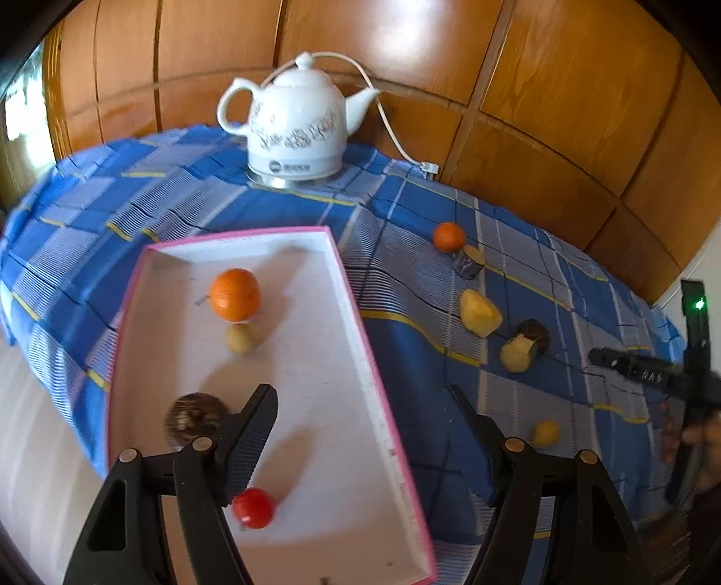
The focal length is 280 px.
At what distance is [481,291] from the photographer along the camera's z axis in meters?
0.299

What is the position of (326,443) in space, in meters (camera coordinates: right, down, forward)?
(-0.021, 0.085, 0.168)

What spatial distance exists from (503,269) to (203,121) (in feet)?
2.349

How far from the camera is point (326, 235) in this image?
0.253m

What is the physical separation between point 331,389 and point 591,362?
0.890ft

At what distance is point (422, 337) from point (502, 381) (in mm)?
93

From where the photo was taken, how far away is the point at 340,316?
0.230 meters

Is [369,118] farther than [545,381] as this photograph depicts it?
Yes

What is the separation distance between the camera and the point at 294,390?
186mm

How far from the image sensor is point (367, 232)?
294mm

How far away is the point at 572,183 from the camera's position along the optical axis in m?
0.384

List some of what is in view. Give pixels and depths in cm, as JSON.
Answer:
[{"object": "tray", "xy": [356, 325], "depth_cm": 19.4}]

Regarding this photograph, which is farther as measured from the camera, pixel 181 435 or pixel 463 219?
pixel 463 219

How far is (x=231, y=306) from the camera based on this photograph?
7.32 inches

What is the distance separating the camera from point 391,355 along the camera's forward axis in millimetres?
208

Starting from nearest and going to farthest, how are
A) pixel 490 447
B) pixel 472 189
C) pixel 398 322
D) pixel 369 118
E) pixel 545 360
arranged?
pixel 490 447
pixel 398 322
pixel 545 360
pixel 369 118
pixel 472 189

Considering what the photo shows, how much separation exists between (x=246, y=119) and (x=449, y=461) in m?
0.687

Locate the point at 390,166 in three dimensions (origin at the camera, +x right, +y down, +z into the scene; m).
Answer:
(0.058, -0.271, 0.457)
